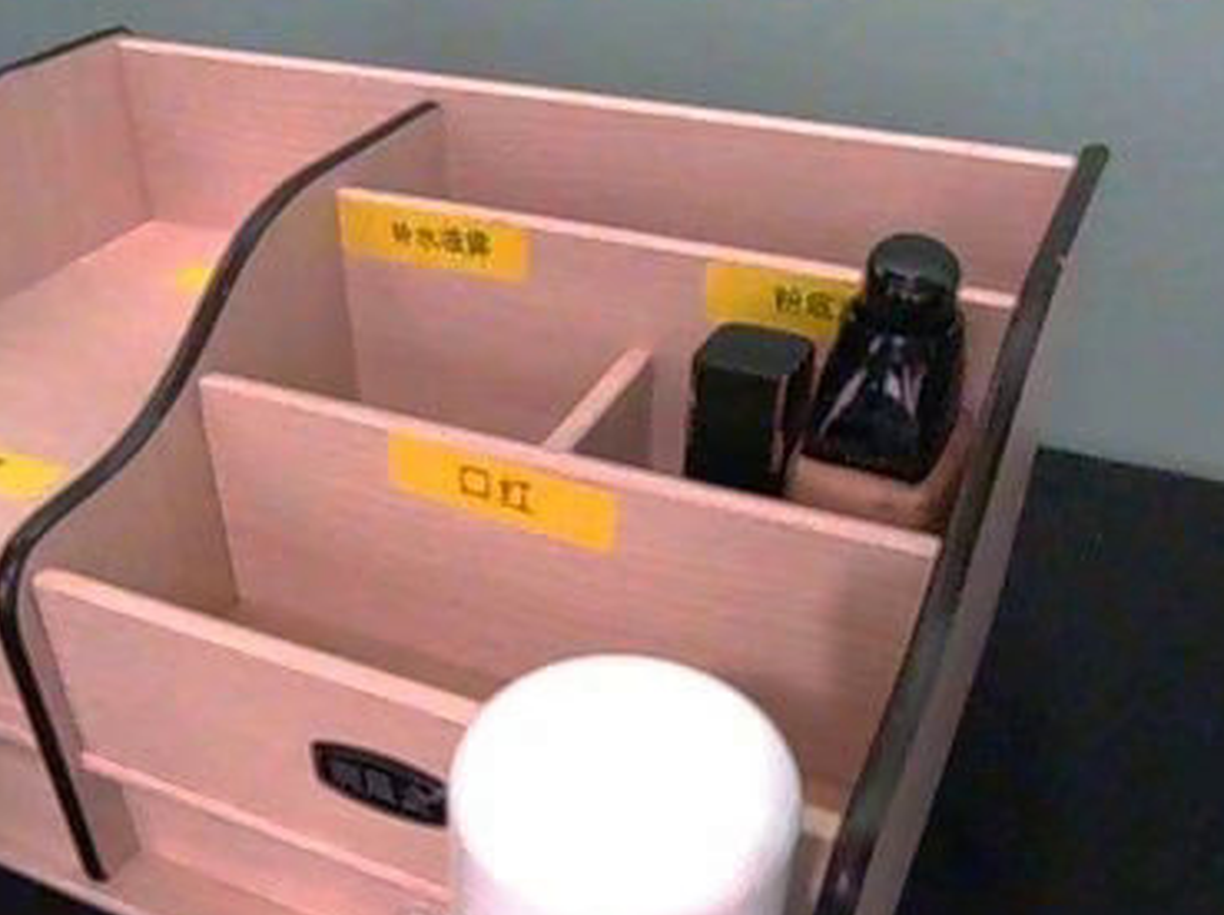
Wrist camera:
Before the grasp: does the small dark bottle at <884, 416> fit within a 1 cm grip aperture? no
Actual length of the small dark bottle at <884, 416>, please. around 4 cm
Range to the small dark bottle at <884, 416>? around 24 cm
